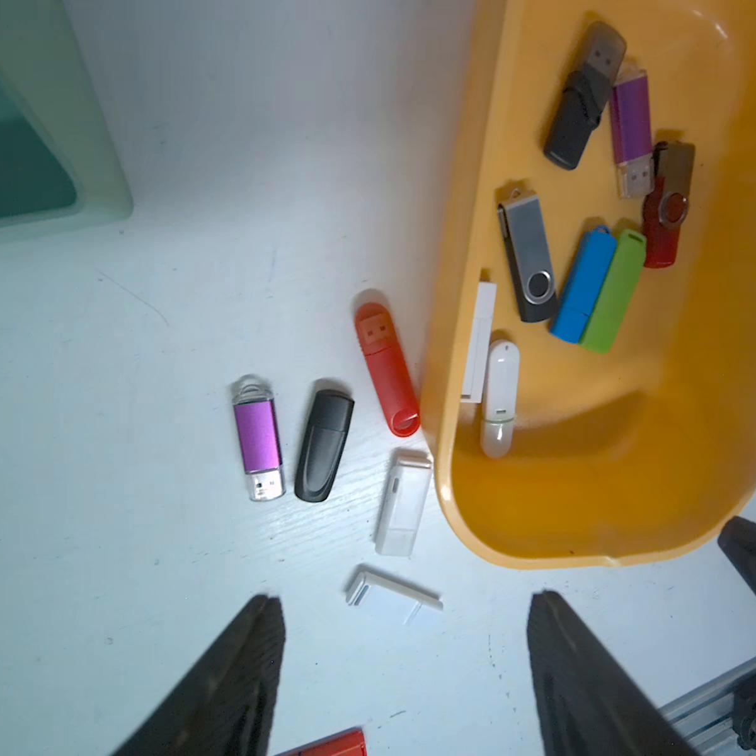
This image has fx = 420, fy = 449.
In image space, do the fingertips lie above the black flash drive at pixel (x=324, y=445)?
Nope.

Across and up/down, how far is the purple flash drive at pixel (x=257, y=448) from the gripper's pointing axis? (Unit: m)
You'd move 0.070 m to the left and 0.027 m down.

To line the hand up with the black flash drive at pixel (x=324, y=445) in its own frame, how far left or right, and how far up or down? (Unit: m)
In the tool frame, pointing the fingers straight at the black flash drive at pixel (x=324, y=445) calls for a shift of 0.041 m to the left and 0.030 m down.

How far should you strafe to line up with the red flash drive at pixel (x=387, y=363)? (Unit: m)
Close to 0.011 m to the left.

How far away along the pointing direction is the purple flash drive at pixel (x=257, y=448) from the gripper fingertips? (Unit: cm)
9.5 cm forward.

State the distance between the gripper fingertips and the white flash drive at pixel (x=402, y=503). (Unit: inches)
Roughly 4.9 in.

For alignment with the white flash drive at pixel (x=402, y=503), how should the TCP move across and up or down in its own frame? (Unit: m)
Aligning the claw with the white flash drive at pixel (x=402, y=503) in the tool frame takes 0.005 m to the left and 0.067 m down.

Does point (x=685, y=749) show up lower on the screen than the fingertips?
Yep.

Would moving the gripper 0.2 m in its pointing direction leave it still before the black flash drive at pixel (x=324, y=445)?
nope

